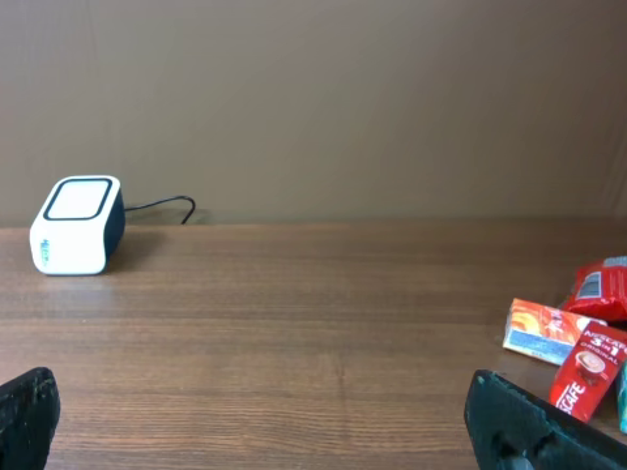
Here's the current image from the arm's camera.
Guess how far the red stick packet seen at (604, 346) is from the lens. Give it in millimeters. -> About 328 millimeters.
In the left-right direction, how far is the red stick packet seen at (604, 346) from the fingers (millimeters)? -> 266 millimeters right, roughly.
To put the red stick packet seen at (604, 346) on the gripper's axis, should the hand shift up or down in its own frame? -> The gripper should go down.
